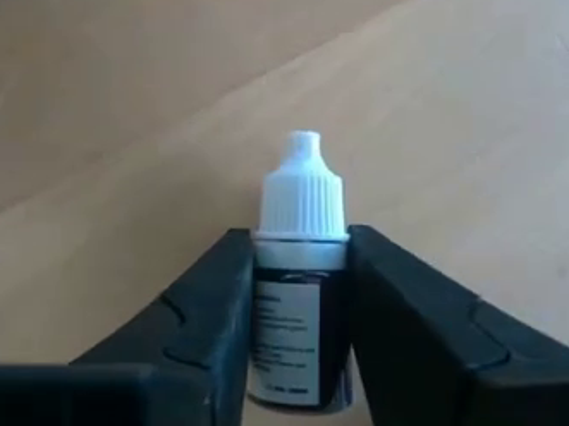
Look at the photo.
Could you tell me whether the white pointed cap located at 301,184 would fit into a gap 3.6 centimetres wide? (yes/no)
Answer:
Yes.
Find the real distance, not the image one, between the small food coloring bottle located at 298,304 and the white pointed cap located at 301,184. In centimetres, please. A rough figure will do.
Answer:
Roughly 2 centimetres.
